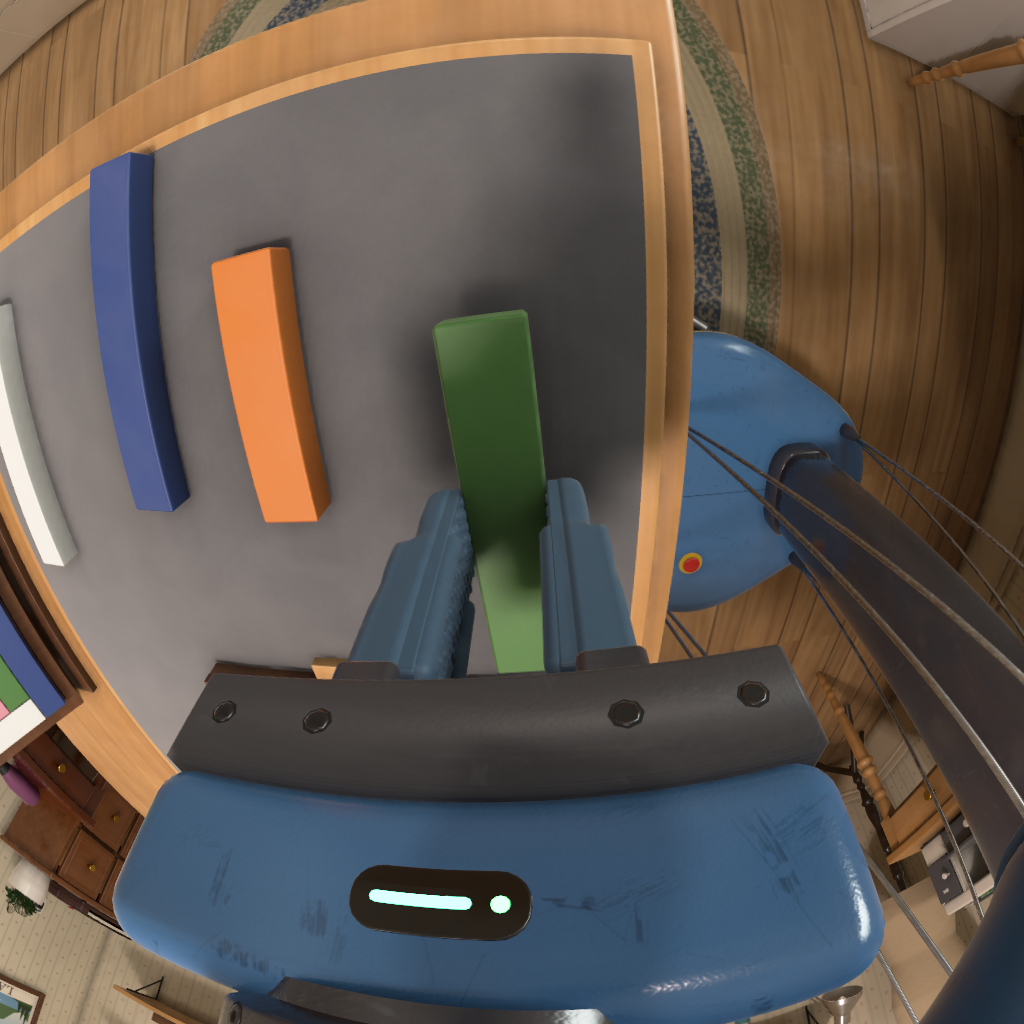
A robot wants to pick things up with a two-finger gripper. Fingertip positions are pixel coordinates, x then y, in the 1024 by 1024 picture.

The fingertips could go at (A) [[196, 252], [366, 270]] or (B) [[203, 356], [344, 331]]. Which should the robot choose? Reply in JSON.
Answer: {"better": "B", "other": "off_balance"}

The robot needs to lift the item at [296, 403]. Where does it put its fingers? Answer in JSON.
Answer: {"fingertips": [[226, 394], [332, 379]]}

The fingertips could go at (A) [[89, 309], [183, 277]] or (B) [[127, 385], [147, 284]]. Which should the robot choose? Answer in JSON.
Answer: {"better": "A", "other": "too_narrow"}

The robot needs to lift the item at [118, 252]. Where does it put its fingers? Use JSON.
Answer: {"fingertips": [[95, 368], [190, 323]]}

